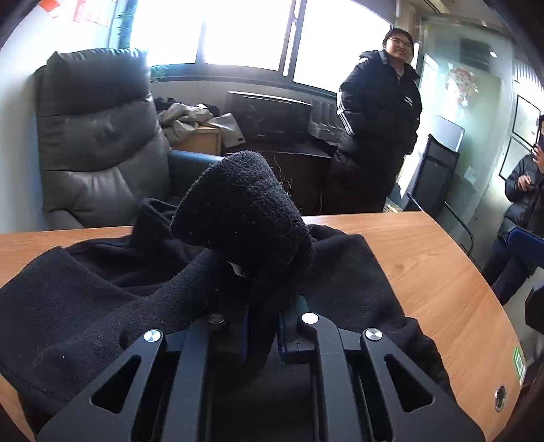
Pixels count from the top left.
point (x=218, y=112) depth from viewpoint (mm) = 1077
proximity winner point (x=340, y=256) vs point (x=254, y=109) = point (x=340, y=256)
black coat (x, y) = (x=374, y=129)
